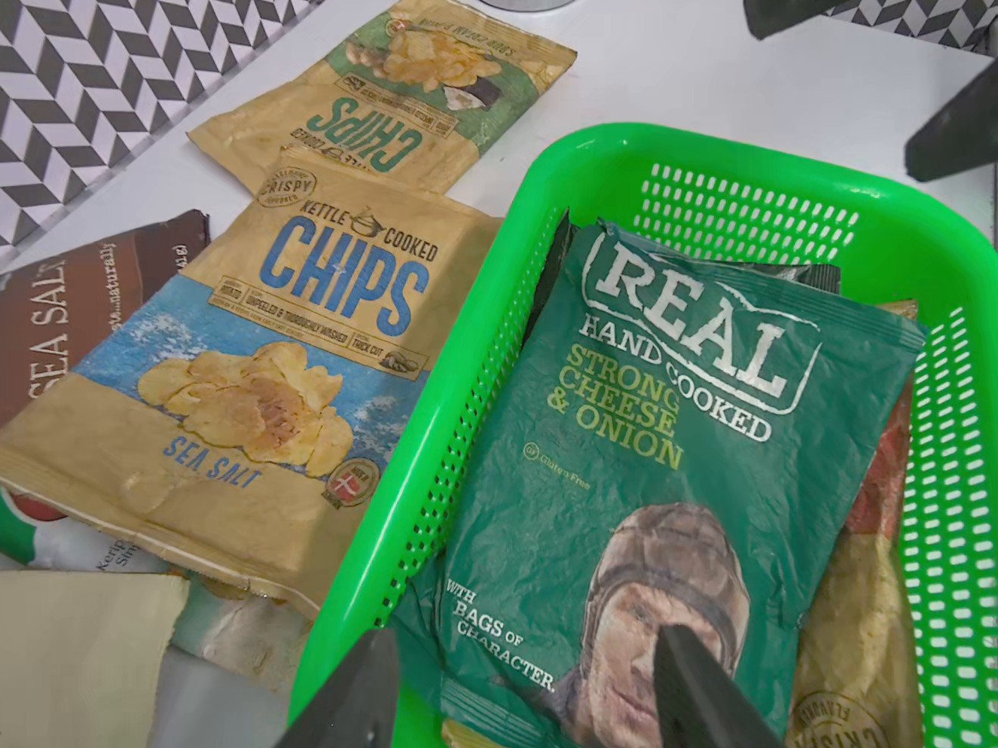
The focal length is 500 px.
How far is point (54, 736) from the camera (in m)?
0.213
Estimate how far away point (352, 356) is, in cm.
32.6
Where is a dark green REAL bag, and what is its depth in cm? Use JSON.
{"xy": [682, 431], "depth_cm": 25.5}
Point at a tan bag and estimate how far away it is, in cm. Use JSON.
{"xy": [431, 80], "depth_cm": 47.1}
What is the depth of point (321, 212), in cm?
36.6
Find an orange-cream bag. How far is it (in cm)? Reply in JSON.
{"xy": [215, 438], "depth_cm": 28.4}
